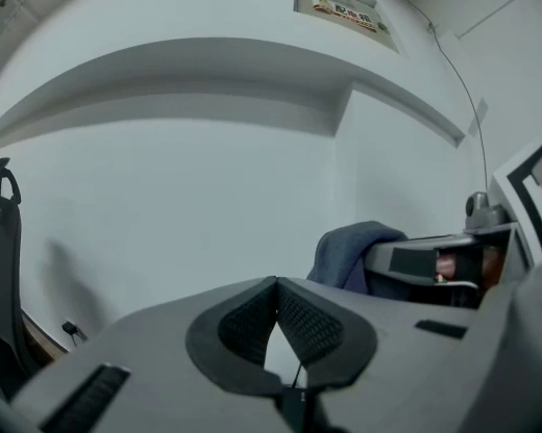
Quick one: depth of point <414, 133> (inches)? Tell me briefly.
Point <414, 133> has a depth from the camera of 14.3 inches.

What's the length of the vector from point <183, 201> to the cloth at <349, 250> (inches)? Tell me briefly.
The estimated distance from the cloth at <349, 250> to point <183, 201> is 17.0 inches.

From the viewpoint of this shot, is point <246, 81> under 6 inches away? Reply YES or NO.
NO

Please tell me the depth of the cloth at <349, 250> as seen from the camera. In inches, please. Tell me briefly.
From where the picture was taken, the cloth at <349, 250> is about 4.9 inches away.

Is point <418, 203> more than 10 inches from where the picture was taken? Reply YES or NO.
YES

